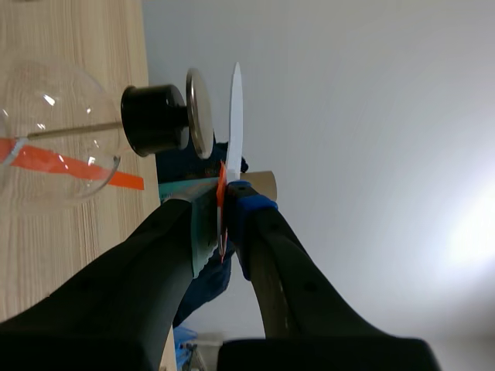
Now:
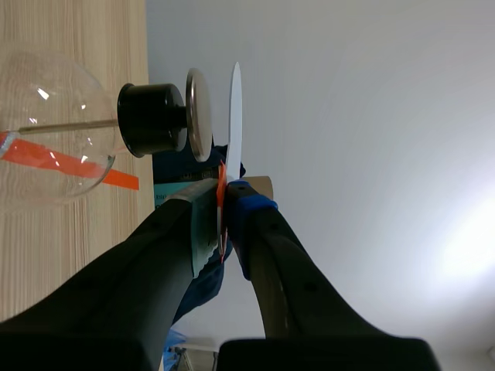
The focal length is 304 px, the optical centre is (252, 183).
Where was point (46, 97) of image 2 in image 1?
[52, 103]
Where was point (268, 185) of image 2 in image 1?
[271, 181]
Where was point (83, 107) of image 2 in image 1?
[88, 110]
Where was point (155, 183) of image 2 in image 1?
[160, 182]
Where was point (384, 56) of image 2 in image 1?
[383, 45]
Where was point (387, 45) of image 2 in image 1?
[386, 35]
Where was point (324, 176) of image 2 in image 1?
[327, 169]
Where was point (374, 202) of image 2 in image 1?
[379, 192]
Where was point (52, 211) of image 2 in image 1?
[62, 213]
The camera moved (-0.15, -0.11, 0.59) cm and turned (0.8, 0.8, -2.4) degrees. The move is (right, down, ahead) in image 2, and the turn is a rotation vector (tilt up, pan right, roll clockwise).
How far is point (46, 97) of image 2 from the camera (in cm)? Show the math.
Same point in image 1: (52, 103)
Lens distortion: small
With the camera's turn undone = (52, 103) rotated by (-0.8, -0.8, 2.4) degrees = (50, 98)
Shift in x = 50 - 46 = 4 px, too small to triangulate
Depth ≈ 26.1 cm
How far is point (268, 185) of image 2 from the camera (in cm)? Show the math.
Same point in image 1: (271, 181)
Lens distortion: small
With the camera's turn undone = (271, 181) rotated by (-0.8, -0.8, 2.4) degrees = (267, 186)
Shift in x = 267 - 268 = -1 px, too small to triangulate
Depth ≈ 62.8 cm
